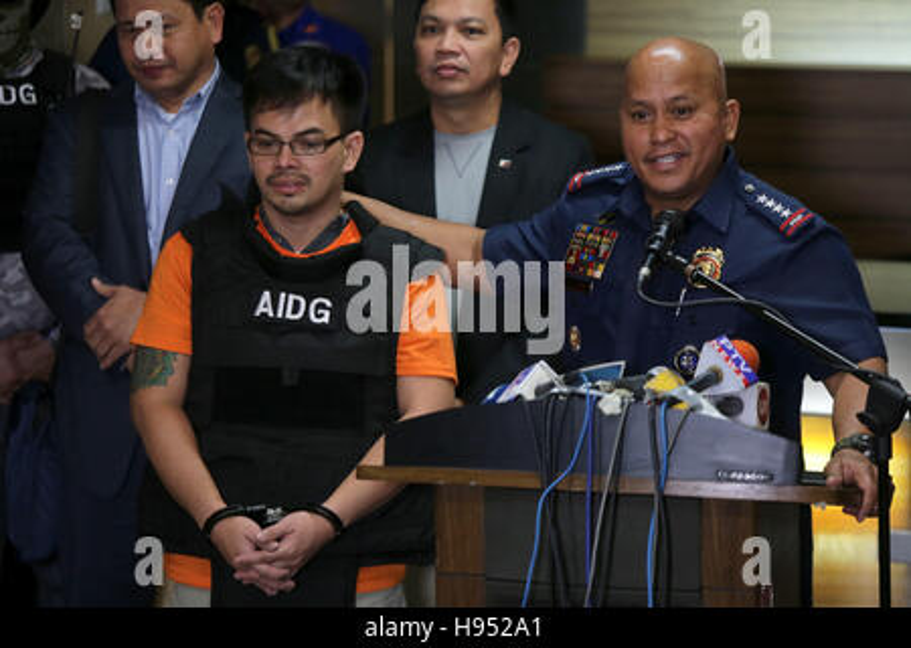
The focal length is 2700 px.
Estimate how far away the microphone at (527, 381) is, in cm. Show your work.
Opposite edges: (486, 402), (548, 363)
Real size across the view ≈ 11.5 cm
Size in pixels = √((548 − 486)² + (402 − 363)²) = 73 px
Depth = focal length × real size / size in pixels = 2700 × 11.5 / 73 = 425.3 cm
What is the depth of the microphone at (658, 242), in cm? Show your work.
Opposite edges: (665, 210), (645, 282)
Real size across the view ≈ 11.6 cm
Size in pixels = √((665 − 645)² + (282 − 210)²) = 75 px
Depth = focal length × real size / size in pixels = 2700 × 11.6 / 75 = 417.6 cm
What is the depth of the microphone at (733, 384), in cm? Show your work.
Opposite edges: (739, 339), (739, 421)
Real size across the view ≈ 12.7 cm
Size in pixels = 421 − 339 = 82 px
Depth = focal length × real size / size in pixels = 2700 × 12.7 / 82 = 418.2 cm
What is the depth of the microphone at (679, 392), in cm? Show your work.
Opposite edges: (654, 367), (721, 418)
Real size across the view ≈ 12.5 cm
Size in pixels = √((721 − 654)² + (418 − 367)²) = 84 px
Depth = focal length × real size / size in pixels = 2700 × 12.5 / 84 = 401.8 cm
